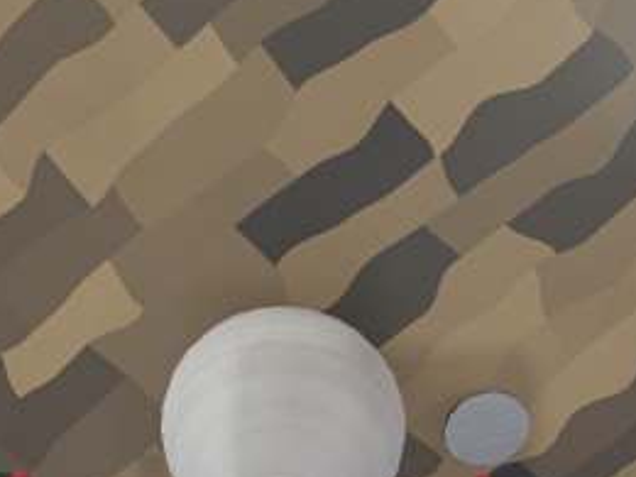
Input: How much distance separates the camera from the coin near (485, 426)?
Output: 215 mm
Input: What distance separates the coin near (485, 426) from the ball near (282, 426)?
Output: 82 mm
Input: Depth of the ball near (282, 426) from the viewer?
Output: 155 mm
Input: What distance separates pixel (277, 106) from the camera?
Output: 186 mm
